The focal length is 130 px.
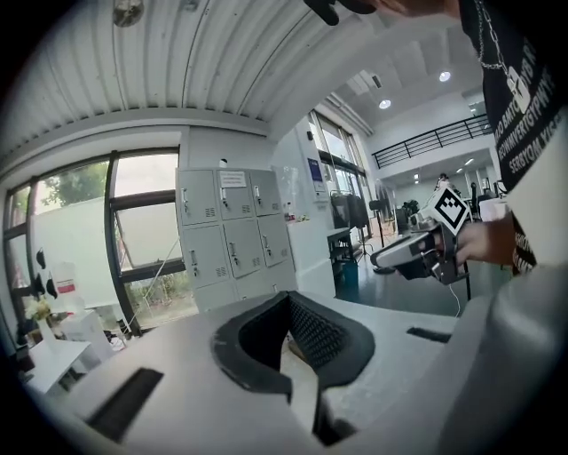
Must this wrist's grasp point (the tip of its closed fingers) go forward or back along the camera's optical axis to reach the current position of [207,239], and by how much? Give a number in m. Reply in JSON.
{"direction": "forward", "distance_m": 0.790}

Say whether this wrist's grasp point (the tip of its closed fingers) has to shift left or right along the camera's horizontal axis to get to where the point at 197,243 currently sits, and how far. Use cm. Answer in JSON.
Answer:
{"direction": "left", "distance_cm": 63.6}

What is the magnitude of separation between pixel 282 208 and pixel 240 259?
0.647 m

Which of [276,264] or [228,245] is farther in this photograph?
[276,264]

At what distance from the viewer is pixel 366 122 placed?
14.277 ft

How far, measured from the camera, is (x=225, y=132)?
1.519m

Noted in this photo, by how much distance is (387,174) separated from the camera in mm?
4771

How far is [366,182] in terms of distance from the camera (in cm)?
473.3

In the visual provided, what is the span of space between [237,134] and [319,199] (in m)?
1.679

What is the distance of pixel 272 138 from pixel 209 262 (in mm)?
2008

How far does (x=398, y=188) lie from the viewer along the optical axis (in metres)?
5.199

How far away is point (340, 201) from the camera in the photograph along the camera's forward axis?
8.093 feet

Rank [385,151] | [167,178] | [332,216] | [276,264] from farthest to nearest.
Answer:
[385,151] > [332,216] > [167,178] > [276,264]

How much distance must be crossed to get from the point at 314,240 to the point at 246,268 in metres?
0.786

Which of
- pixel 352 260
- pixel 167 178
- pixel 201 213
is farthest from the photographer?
pixel 352 260

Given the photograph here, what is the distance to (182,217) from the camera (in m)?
0.816

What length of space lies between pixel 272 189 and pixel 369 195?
4907 mm

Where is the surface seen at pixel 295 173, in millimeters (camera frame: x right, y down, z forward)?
(137, -688, 1668)

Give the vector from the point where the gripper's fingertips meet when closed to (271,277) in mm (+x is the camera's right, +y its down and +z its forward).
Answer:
(-135, 403, 1044)

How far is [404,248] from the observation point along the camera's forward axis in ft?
0.582

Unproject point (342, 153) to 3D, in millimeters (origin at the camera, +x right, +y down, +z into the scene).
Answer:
(1869, -2424, 3911)

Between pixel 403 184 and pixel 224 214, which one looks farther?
pixel 403 184

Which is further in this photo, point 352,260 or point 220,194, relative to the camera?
point 352,260

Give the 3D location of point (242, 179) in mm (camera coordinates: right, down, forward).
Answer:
(-376, -414, 1120)

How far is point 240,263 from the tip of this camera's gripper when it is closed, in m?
1.004

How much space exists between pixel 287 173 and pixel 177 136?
148.3 cm

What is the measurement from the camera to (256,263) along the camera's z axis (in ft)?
3.573
